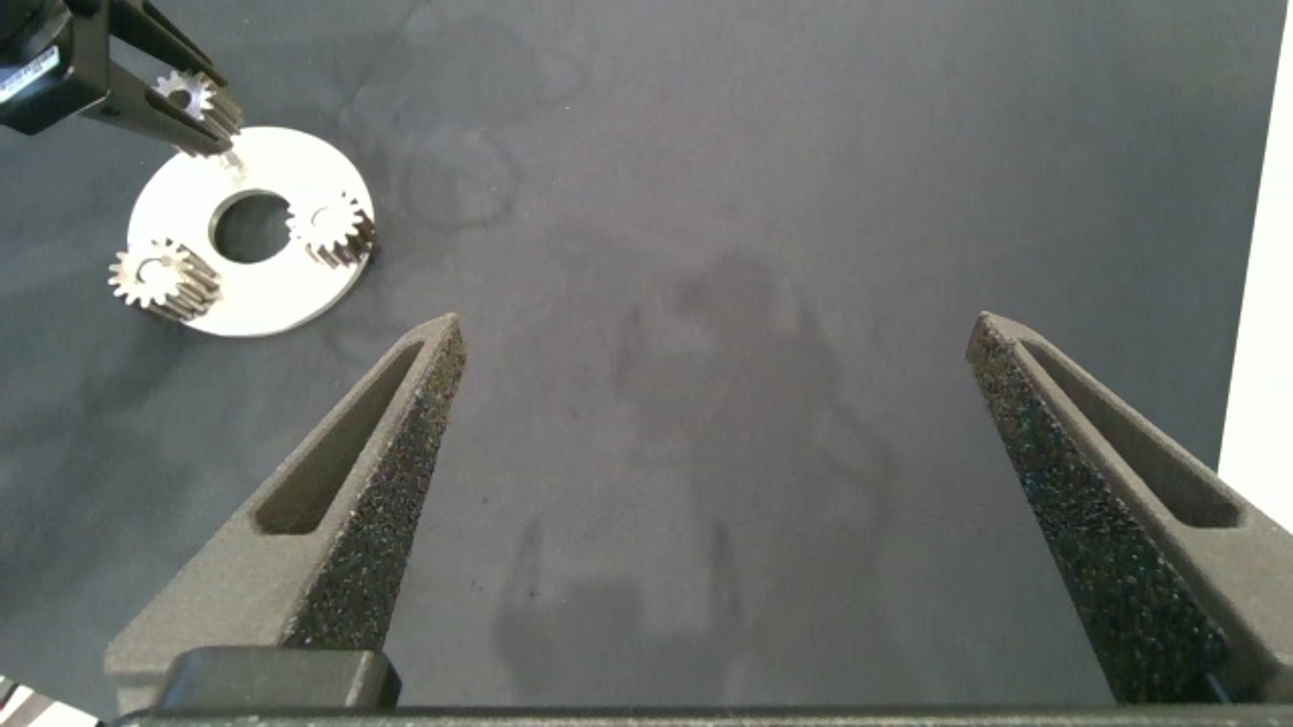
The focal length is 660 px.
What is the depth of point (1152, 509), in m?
0.078
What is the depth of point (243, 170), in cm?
40.3
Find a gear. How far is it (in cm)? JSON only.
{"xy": [164, 279], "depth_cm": 35.2}
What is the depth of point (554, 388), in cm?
39.2
